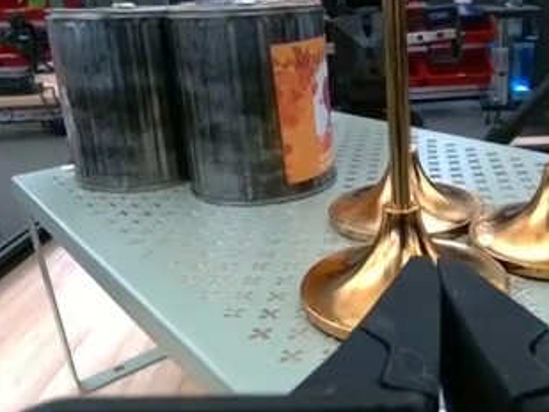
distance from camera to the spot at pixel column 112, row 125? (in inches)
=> roughly 12.1 in
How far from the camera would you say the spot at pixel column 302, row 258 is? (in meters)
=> roughly 0.220 m
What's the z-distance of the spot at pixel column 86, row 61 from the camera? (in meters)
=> roughly 0.298 m
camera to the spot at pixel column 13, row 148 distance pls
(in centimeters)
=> roughly 476.0 cm
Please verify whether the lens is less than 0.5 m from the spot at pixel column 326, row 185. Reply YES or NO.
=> YES
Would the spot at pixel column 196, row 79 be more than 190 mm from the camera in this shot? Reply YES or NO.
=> YES
